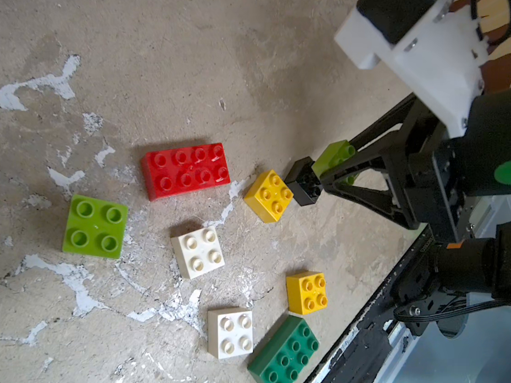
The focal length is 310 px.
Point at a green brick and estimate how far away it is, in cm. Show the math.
Location: (276, 366)
Opposite edges: (267, 342), (301, 369)
Size in pixels = √((301 − 267)² + (369 − 342)²) = 43 px
Actual size ≈ 3.8 cm
Distance from the camera = focal length × actual size ÷ size in pixels = 310 × 3.8 ÷ 43 = 27.4 cm
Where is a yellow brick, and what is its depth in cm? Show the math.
Location: (270, 196)
Opposite edges: (255, 181), (283, 211)
Size in pixels = √((283 − 255)² + (211 − 181)²) = 41 px
Actual size ≈ 3.6 cm
Distance from the camera = focal length × actual size ÷ size in pixels = 310 × 3.6 ÷ 41 = 27.2 cm
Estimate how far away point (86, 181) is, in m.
0.217
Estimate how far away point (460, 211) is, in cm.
19.1
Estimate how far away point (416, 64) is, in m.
0.168
